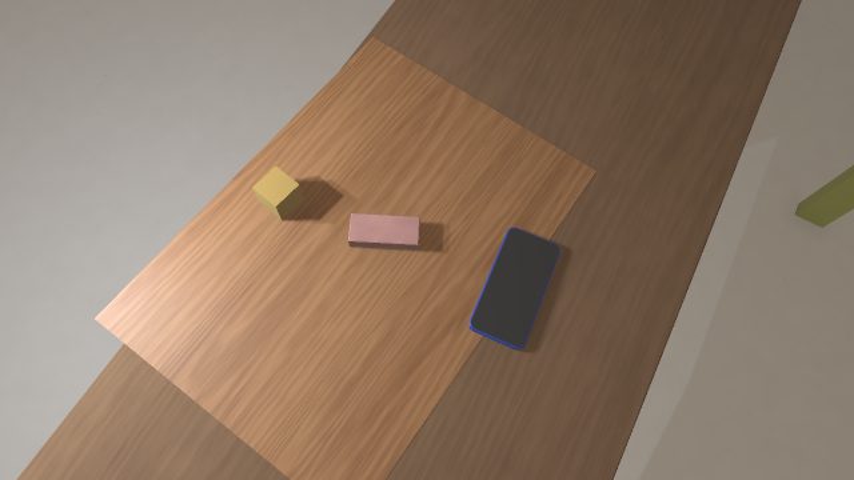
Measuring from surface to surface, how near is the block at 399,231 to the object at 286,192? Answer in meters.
0.07 m
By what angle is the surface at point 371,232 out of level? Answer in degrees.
0°
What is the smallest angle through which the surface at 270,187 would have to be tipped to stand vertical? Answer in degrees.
90°
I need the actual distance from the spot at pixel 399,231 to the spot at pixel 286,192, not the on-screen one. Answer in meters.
0.14 m
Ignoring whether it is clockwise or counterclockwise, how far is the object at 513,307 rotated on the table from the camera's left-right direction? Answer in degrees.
66°
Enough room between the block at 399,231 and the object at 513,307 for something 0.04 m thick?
yes
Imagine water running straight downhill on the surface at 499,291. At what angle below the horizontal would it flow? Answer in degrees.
0°
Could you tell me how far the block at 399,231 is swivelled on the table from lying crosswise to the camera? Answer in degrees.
2°
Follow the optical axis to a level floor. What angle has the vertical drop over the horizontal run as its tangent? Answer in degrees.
67°
